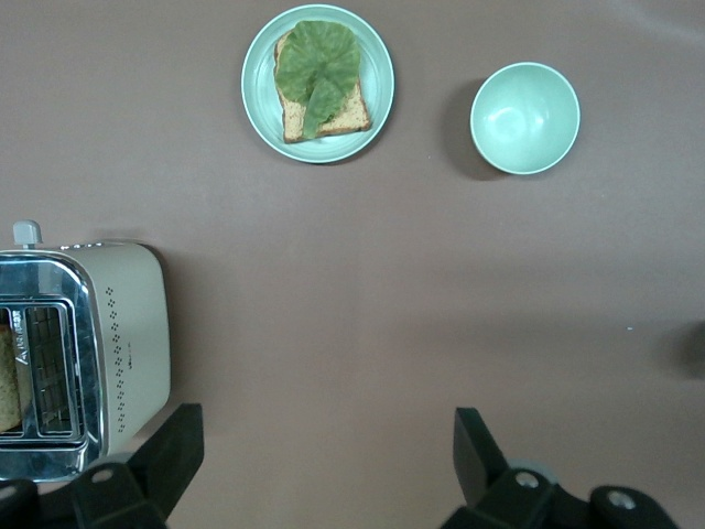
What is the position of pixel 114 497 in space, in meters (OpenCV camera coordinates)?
(-0.055, 0.052, 0.096)

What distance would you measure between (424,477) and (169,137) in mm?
614

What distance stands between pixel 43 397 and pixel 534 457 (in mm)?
645

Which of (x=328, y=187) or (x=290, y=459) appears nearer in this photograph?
(x=328, y=187)

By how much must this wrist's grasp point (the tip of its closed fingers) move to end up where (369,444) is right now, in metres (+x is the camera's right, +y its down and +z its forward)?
(0.031, 0.198, 0.468)

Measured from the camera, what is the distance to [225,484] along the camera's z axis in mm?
643

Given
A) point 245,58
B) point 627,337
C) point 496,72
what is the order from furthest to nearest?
point 627,337, point 245,58, point 496,72

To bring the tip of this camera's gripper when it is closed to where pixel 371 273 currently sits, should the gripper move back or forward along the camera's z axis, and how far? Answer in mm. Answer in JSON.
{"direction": "forward", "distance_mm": 438}

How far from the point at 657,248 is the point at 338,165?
1.506ft

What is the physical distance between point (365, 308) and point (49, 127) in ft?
1.653

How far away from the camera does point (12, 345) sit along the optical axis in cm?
44.2

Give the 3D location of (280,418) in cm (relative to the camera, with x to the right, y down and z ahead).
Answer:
(-11.2, 22.0, 63.0)

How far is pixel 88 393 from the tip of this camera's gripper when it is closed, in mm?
398

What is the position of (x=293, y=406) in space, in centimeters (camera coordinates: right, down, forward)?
(-9.2, 20.1, 62.7)

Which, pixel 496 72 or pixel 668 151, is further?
pixel 668 151

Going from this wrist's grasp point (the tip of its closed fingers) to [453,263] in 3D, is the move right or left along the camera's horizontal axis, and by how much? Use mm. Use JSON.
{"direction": "right", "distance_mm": 147}

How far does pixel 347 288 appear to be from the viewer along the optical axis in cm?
60.5

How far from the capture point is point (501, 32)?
1.842 ft

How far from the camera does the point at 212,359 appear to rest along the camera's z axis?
620 millimetres

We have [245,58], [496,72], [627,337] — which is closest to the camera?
[496,72]

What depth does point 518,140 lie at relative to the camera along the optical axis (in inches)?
22.32

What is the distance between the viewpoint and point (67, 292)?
0.430 metres

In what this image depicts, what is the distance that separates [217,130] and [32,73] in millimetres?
261

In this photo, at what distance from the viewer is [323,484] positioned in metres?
0.641

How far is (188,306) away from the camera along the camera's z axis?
612mm

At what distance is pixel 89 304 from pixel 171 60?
1.142ft

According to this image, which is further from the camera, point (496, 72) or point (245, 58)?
point (245, 58)
